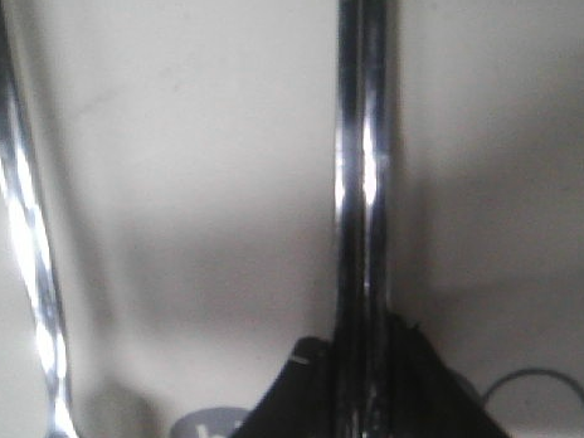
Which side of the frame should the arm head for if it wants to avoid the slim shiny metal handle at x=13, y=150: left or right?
right
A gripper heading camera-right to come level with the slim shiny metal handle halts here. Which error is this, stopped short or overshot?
overshot
